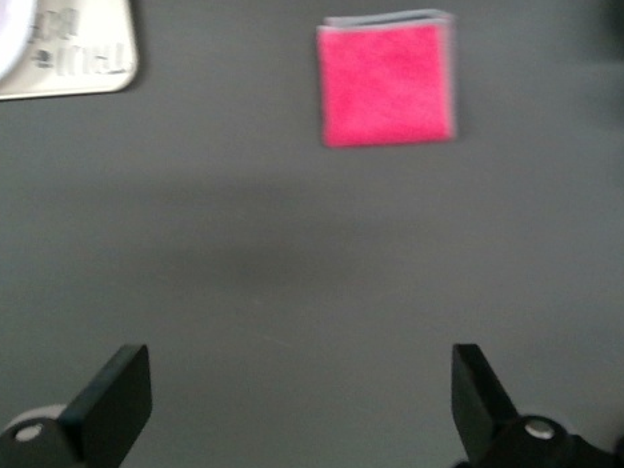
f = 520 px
The width of the pink cloth near (388, 92) is 12.0cm.
From the lens, the pink cloth near (388, 92) is about 48.8cm away.
